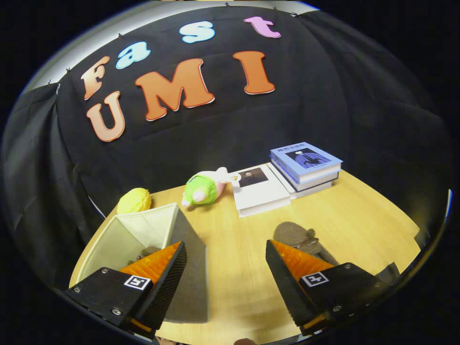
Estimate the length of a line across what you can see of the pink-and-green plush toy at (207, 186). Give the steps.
Real size ≈ 18.3 cm
Endpoints: (184, 192), (238, 180)
Apparent size = √((238 − 184)² + (192 − 180)²) = 55 px
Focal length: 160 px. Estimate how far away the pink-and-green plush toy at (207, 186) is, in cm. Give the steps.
Depth = focal length × real size / apparent size = 160 × 18.3 / 55 = 53.2 cm
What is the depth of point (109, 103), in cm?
60.0
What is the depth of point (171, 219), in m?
0.243
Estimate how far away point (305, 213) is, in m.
0.382
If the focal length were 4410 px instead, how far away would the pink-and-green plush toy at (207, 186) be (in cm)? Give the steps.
Depth = focal length × real size / apparent size = 4410 × 18.3 / 55 = 1467.3 cm
